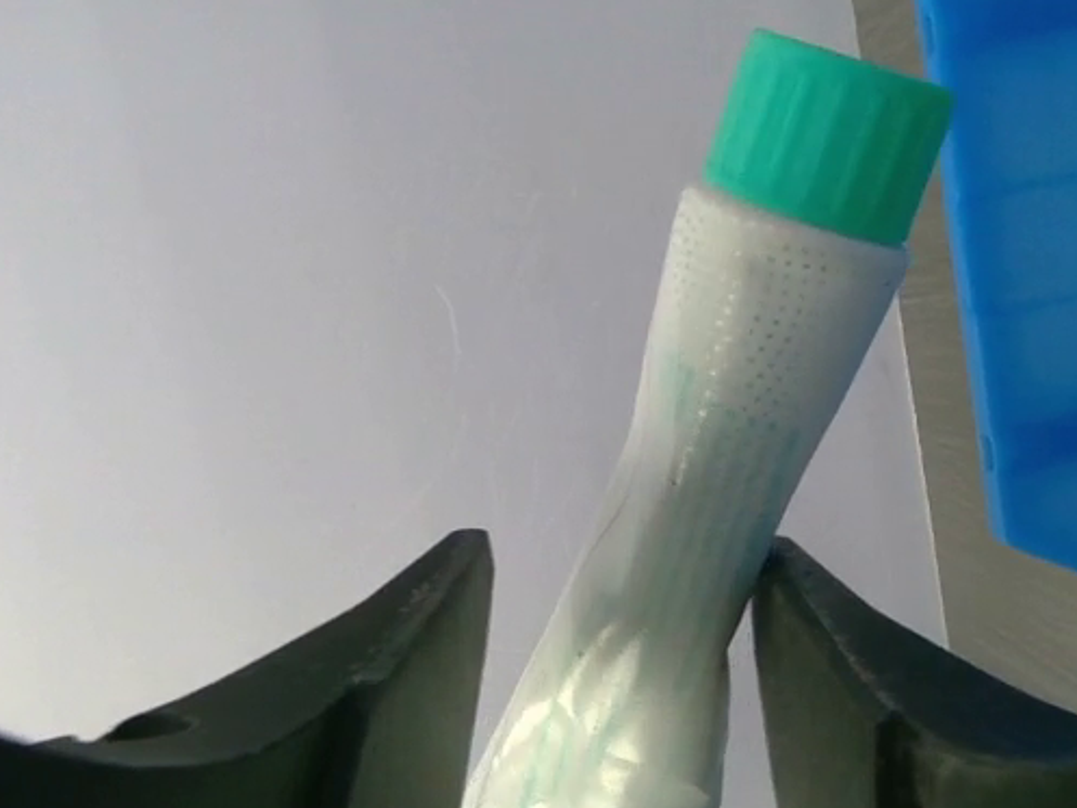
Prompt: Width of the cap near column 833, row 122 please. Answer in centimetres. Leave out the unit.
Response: 2.5

